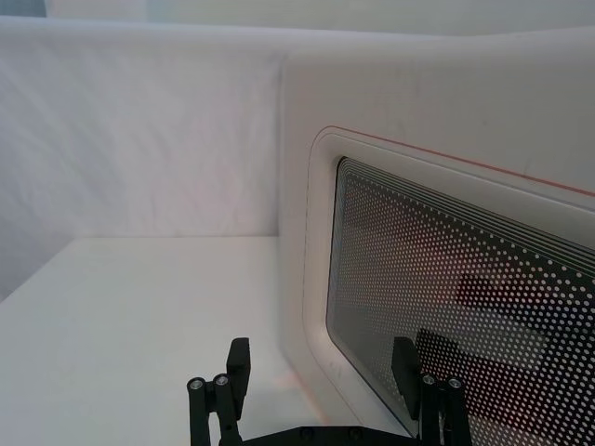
Of the two, the surface at (x=473, y=202) and the door seen at (x=372, y=122), the farther is the door seen at (x=372, y=122).
Of the two, the surface at (x=264, y=187) and the surface at (x=172, y=320), the farther is the surface at (x=264, y=187).
Of the two, the surface at (x=353, y=377) and the surface at (x=233, y=175), the farther is the surface at (x=233, y=175).
